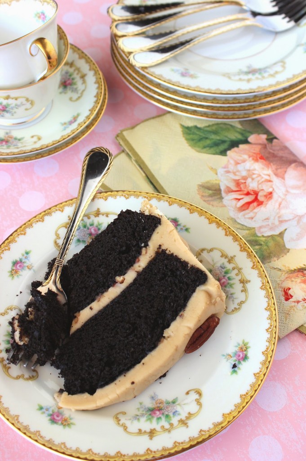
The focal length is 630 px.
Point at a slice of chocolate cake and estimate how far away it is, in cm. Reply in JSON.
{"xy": [131, 309], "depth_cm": 36.6}
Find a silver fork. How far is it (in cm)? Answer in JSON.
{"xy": [85, 195], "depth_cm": 40.5}
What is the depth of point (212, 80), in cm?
44.9
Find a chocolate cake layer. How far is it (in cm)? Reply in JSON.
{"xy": [128, 324], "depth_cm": 36.0}
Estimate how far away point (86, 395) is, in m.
0.34
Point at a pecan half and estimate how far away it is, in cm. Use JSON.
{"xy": [202, 334], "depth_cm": 36.0}
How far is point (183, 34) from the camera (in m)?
0.48
